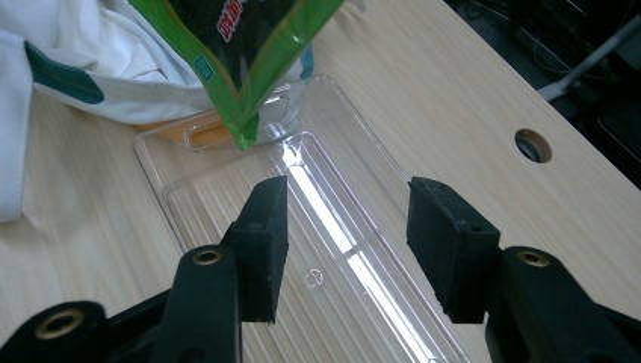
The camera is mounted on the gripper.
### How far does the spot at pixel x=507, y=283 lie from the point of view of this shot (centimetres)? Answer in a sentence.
The spot at pixel x=507, y=283 is at a depth of 6.5 cm.

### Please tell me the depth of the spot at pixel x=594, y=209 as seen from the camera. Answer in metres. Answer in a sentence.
The estimated depth of the spot at pixel x=594, y=209 from the camera is 0.363 m.

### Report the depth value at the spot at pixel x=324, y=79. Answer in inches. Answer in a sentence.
The camera is separated from the spot at pixel x=324, y=79 by 14.6 in.

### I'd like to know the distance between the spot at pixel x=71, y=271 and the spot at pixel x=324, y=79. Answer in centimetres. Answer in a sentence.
Measured point to point, the spot at pixel x=71, y=271 and the spot at pixel x=324, y=79 are 29.1 cm apart.

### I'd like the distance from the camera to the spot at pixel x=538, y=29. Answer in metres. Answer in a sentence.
From the lens, the spot at pixel x=538, y=29 is about 1.629 m away.

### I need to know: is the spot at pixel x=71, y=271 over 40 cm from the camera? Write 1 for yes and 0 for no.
0

